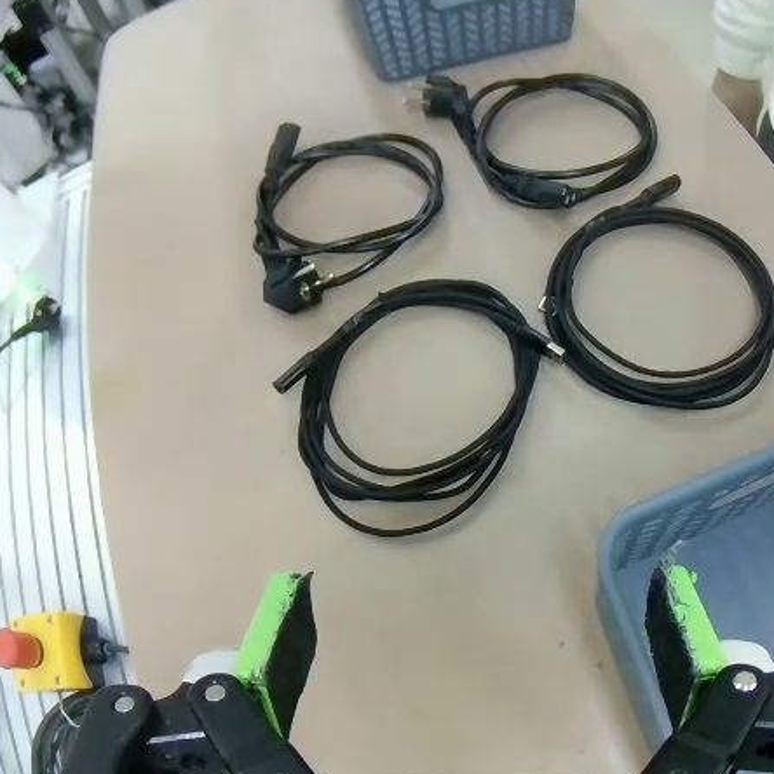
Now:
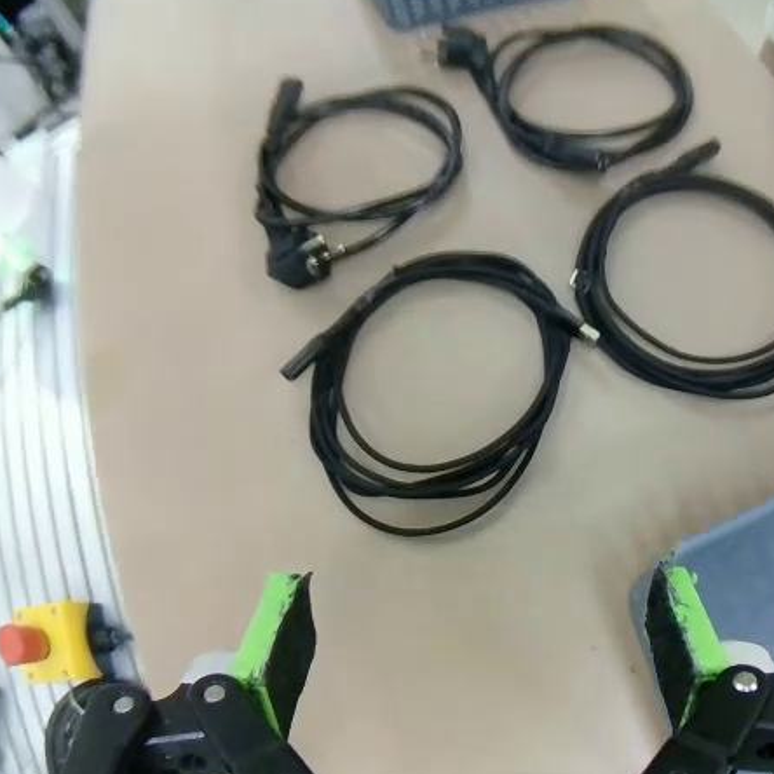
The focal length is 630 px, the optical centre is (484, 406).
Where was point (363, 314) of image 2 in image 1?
[350, 336]
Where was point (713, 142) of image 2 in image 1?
[674, 178]
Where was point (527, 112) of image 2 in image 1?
[502, 155]
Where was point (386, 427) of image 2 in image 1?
[369, 437]
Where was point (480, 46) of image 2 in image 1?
[461, 95]
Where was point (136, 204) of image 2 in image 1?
[144, 238]
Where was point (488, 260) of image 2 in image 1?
[465, 287]
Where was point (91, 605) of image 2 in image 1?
[86, 619]
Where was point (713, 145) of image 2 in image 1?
[675, 182]
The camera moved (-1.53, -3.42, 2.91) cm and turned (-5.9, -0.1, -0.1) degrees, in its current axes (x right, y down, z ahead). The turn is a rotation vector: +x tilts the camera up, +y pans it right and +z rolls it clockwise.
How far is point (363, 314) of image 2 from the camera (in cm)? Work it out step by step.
Match in image 1: (350, 336)
Lens distortion: small
Corrected for the turn = (350, 336) rotated by (5.9, 0.1, 0.1) degrees = (349, 269)
Shift in y = 269 − 314 = -45 px
Pixels from centre = 269 − 406 = -137 px
Depth = (focal length × move down − pixels from centre × move ahead) ÷ shift = (630 × (-3.42) − (-137) × 2.91) ÷ (-45) = (-2154.6 − (-398.67)) ÷ (-45) = -1755.93 ÷ (-45) = 39.0 cm
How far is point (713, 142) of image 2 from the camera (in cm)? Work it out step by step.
Match in image 1: (674, 178)
Lens distortion: too large to triangulate
Estimated depth ≈ 40.7 cm
